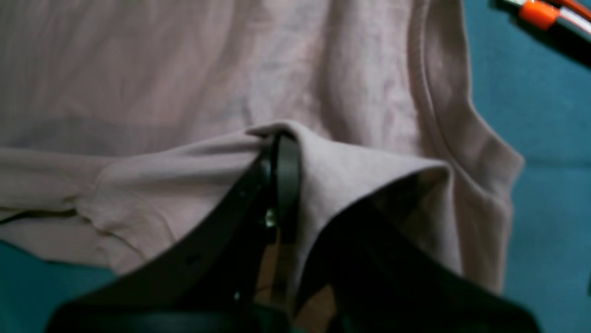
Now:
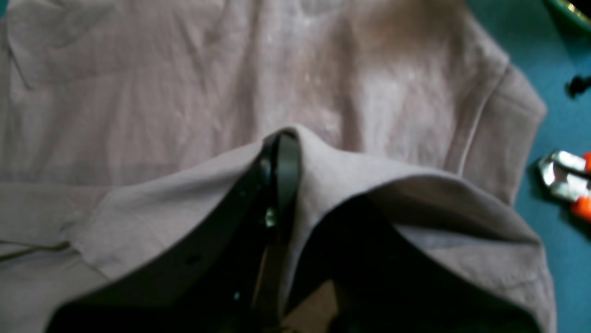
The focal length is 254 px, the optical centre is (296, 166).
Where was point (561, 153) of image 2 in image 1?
out of view
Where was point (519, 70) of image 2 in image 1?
out of view
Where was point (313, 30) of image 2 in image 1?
out of view
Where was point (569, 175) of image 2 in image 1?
out of view
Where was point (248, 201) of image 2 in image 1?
on the gripper
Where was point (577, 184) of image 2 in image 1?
out of view
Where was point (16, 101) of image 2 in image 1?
out of view
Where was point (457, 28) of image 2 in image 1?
out of view
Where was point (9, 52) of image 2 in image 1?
out of view
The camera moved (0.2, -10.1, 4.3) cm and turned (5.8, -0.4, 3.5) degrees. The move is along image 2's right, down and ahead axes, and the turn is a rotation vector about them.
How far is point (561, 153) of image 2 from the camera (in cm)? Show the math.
Match in image 1: out of view, so can't triangulate
Depth ≈ 11.0 cm
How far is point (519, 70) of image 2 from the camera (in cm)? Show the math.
Match in image 1: out of view, so can't triangulate
Depth ≈ 12.3 cm
